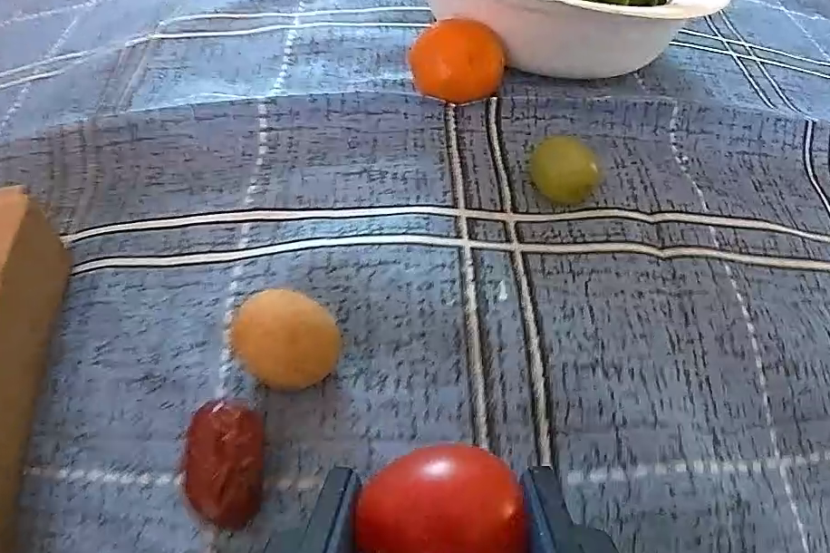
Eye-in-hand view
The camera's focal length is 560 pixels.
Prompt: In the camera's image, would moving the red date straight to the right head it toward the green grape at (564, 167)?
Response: Yes.

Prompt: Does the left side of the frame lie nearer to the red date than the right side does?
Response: Yes.

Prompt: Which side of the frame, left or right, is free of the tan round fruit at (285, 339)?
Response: Right.

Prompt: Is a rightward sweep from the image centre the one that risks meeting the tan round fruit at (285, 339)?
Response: No.

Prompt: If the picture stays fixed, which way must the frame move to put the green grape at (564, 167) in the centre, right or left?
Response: Right.

